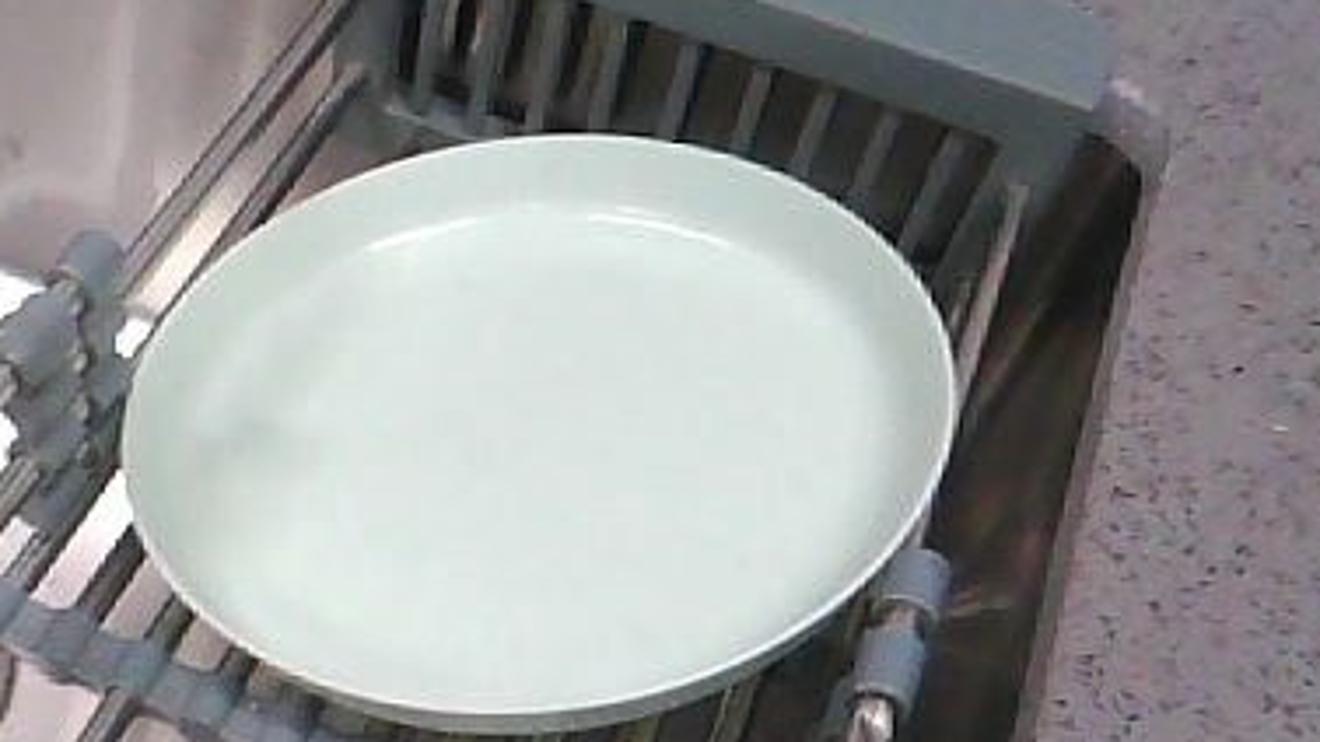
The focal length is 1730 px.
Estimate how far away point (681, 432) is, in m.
0.394
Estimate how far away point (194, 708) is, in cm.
37.3
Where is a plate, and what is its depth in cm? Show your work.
Pixel: (526, 432)
Edge pixels: (129, 478), (954, 386)
Size in pixels = sqrt((954 - 129)^2 + (478 - 386)^2) = 830 px
Actual size: about 17.7 cm
Distance from the camera = focal length * actual size / size in pixels = 1730 * 17.7 / 830 = 36.9 cm
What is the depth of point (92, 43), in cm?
52.7
